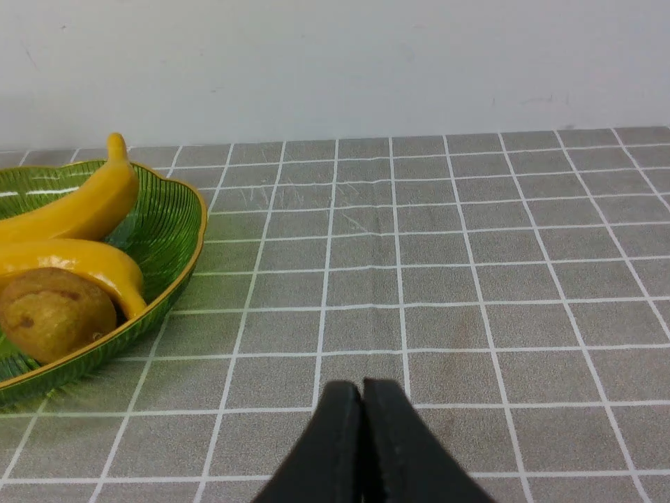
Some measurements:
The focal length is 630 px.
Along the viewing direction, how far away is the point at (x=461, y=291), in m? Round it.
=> roughly 0.38m
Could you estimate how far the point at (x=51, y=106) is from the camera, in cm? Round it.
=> roughly 58cm
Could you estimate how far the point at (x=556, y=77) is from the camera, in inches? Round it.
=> roughly 21in
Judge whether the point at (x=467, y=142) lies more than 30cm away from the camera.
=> yes
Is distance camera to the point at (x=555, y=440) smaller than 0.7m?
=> yes
